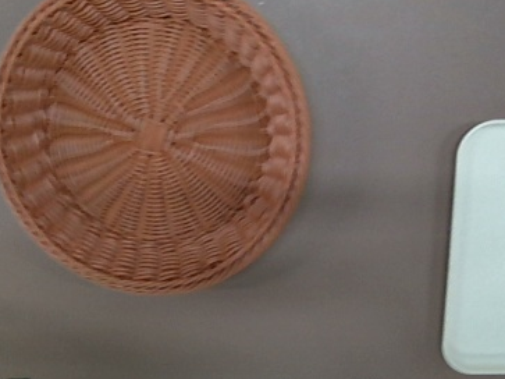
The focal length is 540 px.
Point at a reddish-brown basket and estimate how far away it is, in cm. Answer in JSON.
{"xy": [152, 124], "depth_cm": 52.2}
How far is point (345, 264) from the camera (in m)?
0.559
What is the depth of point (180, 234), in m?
0.543
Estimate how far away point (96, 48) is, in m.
0.507
